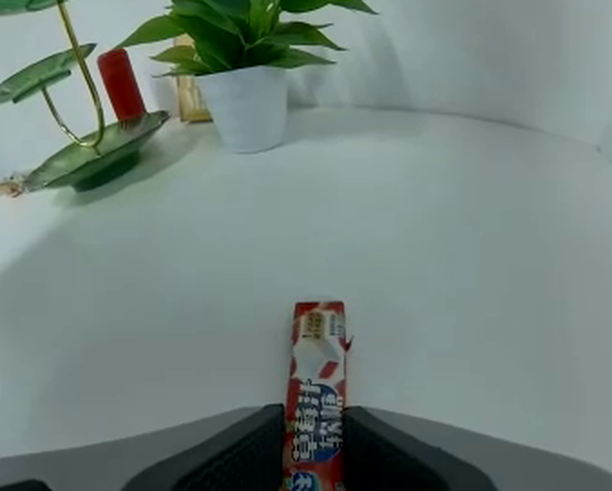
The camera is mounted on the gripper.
Is the red candy stick at [315, 350] more distant from the camera than 6 cm?

yep

Find the depth of the spot at pixel [279, 241]. (in cm)

19.2 cm

In this image, which is closer: the spot at pixel [89, 176] or the spot at pixel [174, 310]?

the spot at pixel [174, 310]

How far away does the spot at pixel [198, 327] sit from the point where this was shot in cm?

14.5 cm

Distance, the red candy stick at [315, 350] to the spot at pixel [89, 176] in cm?

37.0 cm

